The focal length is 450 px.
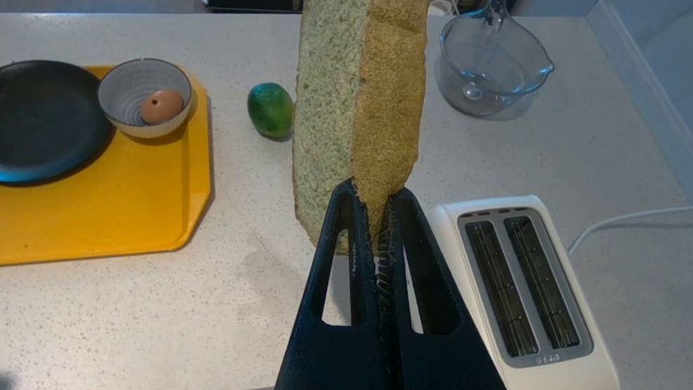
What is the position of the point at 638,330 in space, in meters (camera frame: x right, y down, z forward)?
(0.399, 0.186, 0.621)

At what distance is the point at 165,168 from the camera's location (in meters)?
0.61

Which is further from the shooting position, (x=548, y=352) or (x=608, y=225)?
(x=608, y=225)

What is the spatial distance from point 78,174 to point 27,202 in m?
0.07

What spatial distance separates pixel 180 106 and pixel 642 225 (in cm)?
71.5

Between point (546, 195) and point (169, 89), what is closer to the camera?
point (169, 89)

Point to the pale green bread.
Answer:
(361,89)

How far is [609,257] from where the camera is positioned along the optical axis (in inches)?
26.46

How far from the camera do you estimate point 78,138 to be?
0.60 metres

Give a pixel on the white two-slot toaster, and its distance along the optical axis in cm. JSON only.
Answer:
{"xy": [528, 299], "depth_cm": 42.8}

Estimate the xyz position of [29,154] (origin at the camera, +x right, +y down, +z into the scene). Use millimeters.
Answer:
(-418, -54, 573)

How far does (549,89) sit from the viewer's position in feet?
2.72

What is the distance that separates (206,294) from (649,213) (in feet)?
2.07

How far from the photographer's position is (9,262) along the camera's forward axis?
0.51 metres

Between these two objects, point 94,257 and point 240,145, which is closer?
point 94,257

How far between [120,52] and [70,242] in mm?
322

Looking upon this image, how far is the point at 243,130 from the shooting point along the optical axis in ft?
2.19

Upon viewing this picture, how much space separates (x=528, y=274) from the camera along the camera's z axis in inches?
17.40

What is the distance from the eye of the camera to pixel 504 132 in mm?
755
